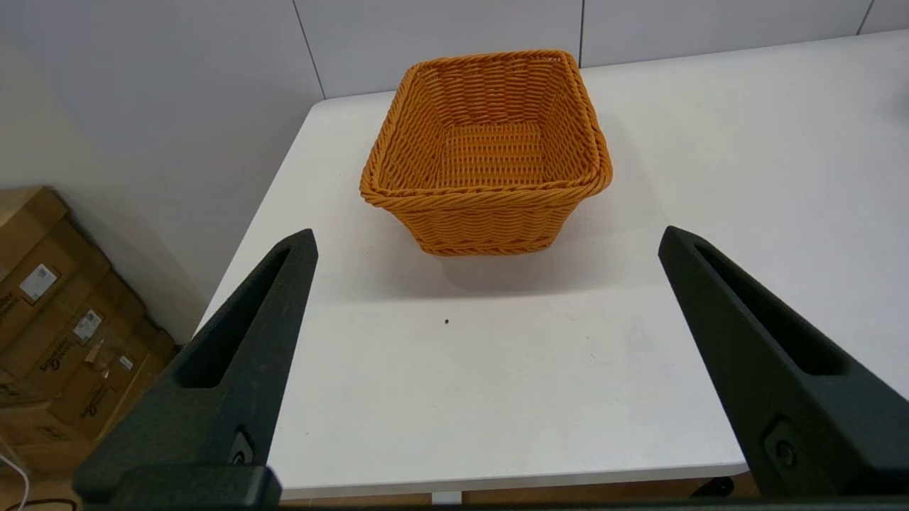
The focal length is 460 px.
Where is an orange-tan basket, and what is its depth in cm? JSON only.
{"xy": [489, 150], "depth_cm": 54.1}
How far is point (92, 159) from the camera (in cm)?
83.6
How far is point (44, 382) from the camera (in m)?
0.876
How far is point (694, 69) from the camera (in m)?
0.648
